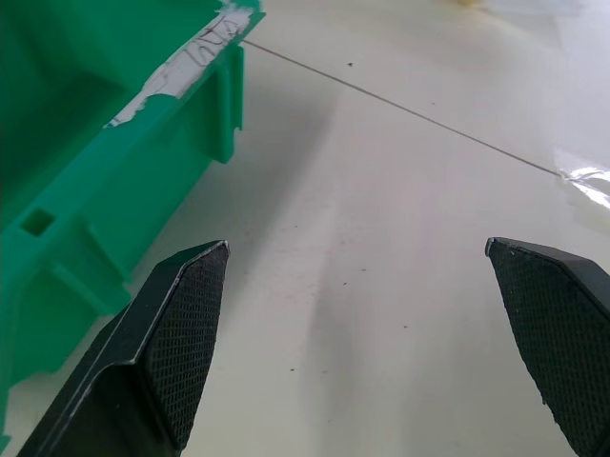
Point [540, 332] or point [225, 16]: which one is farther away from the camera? point [225, 16]
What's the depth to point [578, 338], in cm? 6.7 centimeters
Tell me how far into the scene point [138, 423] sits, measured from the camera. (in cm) 6.0 centimeters
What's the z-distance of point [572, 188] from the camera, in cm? 23.6 centimeters
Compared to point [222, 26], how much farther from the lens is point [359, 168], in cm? 7.2 centimeters
